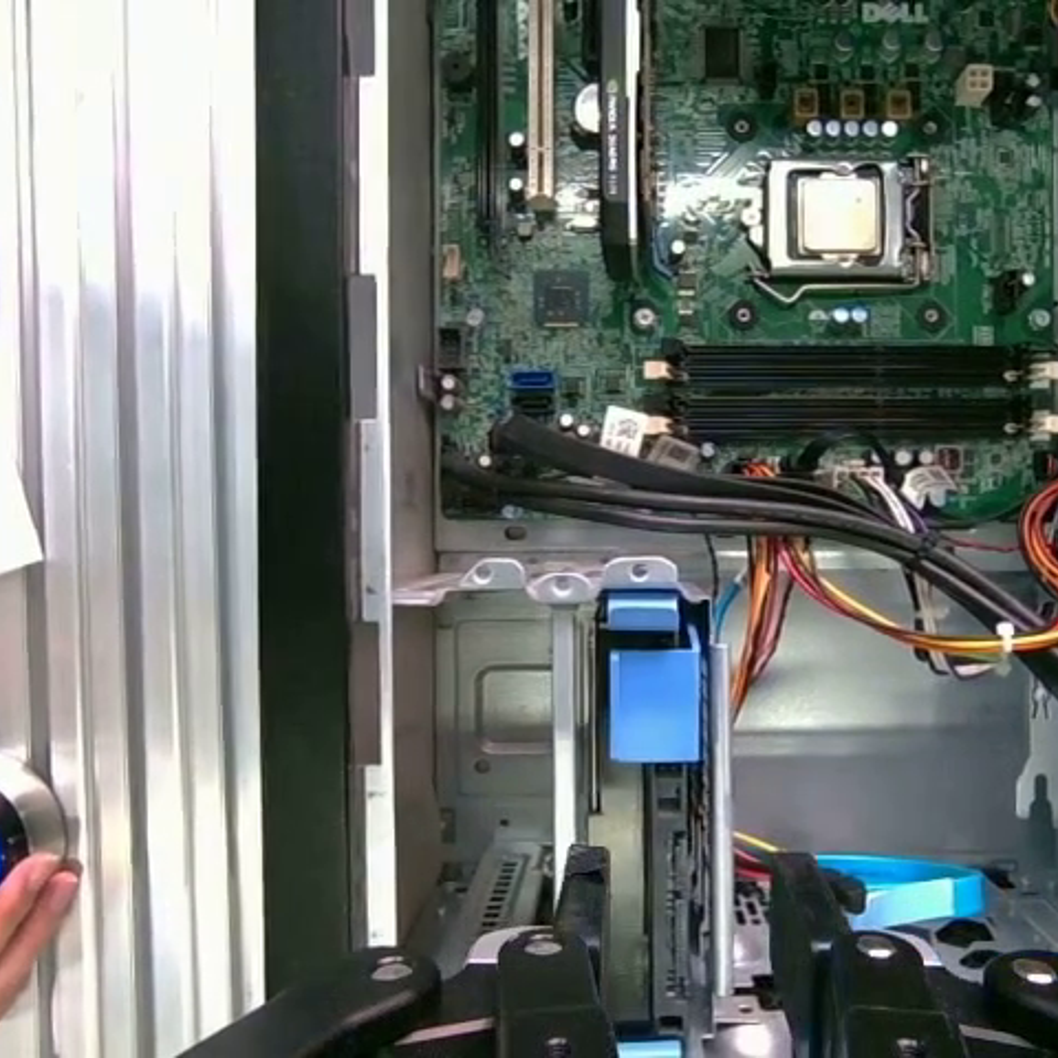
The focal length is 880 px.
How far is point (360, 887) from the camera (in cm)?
19.0
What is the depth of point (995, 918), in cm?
32.4
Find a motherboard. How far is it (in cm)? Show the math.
Pixel: (746, 230)
Edge pixels: (440, 255), (1053, 259)
Size in pixels = sqrt((1053 - 440)^2 + (259 - 255)^2) = 613 px
Real size ≈ 24.4 cm
Depth = focal length * real size / size in pixels = 880 * 24.4 / 613 = 35.0 cm
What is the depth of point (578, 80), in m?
0.340
